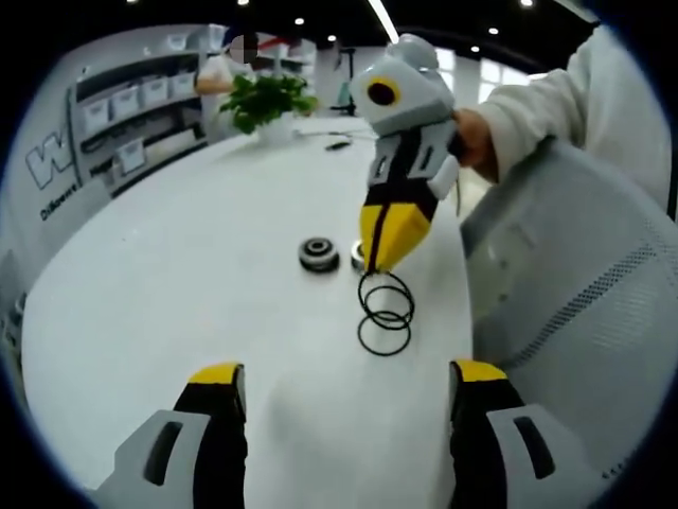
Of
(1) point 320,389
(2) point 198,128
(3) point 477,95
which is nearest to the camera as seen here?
(1) point 320,389

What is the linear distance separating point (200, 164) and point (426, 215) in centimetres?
82.9

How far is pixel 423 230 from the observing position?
0.475 ft

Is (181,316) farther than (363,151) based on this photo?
No

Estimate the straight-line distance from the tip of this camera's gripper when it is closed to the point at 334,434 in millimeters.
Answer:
58

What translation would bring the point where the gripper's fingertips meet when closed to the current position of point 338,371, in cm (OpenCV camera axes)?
(-0.8, 2.4, 3.8)

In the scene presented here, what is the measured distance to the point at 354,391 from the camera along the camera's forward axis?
0.141m

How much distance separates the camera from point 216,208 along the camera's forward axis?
0.356 metres

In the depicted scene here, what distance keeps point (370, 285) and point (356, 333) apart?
5.6 centimetres

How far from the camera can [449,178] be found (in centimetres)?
13.9

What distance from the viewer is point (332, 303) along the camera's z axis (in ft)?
0.666

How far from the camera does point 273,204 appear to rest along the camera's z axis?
1.161 ft

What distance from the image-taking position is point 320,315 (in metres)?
0.193

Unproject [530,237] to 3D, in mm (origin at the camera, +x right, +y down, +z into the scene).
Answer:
(201, -25, 182)

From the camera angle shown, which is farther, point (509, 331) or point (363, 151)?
point (363, 151)

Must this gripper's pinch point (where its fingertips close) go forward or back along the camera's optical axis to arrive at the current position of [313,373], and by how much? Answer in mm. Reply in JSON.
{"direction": "forward", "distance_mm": 36}

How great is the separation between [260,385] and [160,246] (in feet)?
0.947

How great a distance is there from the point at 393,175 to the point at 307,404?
0.185m

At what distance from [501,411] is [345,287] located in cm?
17.8

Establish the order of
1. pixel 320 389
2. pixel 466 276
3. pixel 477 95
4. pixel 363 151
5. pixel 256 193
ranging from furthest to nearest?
pixel 477 95
pixel 363 151
pixel 256 193
pixel 466 276
pixel 320 389

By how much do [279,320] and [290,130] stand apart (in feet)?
2.641

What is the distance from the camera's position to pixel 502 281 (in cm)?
21.3

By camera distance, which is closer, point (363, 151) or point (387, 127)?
point (387, 127)

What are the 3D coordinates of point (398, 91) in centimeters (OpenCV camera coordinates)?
(4.1, -12.8, 13.2)

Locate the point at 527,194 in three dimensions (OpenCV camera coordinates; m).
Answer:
(0.221, -0.079, 0.197)

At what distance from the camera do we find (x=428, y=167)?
0.142m

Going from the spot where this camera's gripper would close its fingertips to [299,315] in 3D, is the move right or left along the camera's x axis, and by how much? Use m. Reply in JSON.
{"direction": "left", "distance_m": 0.043}
